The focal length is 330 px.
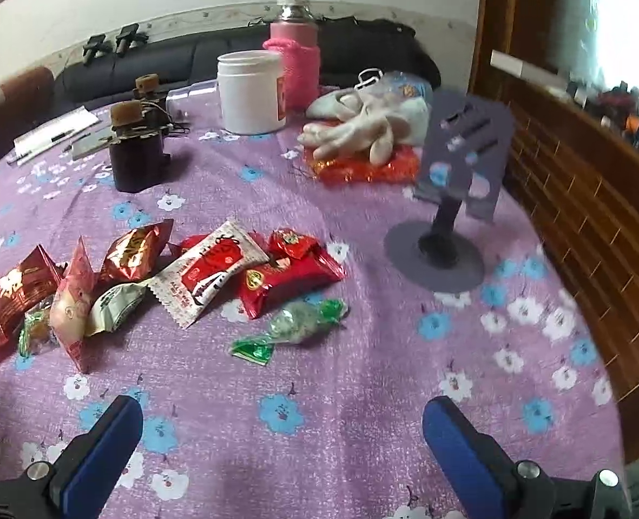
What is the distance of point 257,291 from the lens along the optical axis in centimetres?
19.5

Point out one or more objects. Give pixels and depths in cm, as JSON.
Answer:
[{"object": "green-wrapped candy", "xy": [291, 326], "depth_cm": 17.8}]

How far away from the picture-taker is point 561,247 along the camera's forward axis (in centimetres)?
72.2

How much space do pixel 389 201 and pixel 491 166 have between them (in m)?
0.11

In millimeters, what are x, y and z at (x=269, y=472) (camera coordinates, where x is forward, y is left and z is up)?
(130, 21, -98)

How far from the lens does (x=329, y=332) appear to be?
19.1 centimetres

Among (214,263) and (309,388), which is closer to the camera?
(309,388)

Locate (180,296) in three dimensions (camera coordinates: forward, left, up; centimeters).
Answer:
(19.3, 8.6, -2.2)

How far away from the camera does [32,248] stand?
237mm

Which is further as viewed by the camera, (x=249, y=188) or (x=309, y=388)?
(x=249, y=188)

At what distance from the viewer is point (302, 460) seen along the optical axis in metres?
0.14

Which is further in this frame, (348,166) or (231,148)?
(231,148)

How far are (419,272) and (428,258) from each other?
0.02m

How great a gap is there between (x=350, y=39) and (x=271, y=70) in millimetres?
1135

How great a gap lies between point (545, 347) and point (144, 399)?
24.9 centimetres

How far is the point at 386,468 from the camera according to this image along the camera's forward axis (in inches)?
5.23

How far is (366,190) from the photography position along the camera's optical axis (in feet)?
0.99

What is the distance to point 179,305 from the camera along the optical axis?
0.628 ft
